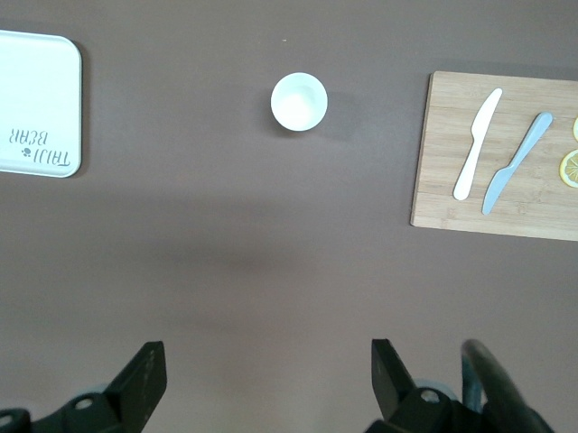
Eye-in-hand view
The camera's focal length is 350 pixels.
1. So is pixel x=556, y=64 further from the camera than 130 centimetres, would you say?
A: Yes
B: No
B
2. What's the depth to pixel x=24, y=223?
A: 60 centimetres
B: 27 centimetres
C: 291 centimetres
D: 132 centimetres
A
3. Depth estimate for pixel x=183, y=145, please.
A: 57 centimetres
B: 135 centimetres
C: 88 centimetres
A
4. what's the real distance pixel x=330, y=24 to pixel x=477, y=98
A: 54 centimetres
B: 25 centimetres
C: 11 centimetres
B
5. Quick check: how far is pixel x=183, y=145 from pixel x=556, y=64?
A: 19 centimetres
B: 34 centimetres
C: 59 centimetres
C
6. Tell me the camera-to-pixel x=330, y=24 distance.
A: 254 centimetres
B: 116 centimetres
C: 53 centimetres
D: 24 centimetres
C
